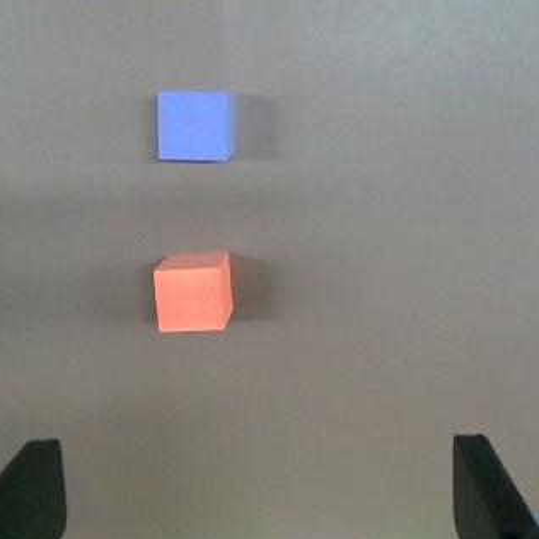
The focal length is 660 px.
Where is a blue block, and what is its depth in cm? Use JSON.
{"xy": [193, 118], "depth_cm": 58.5}
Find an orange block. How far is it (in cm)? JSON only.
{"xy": [193, 299], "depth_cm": 61.5}
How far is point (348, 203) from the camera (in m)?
0.655
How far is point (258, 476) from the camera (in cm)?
71.5
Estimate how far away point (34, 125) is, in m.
0.653
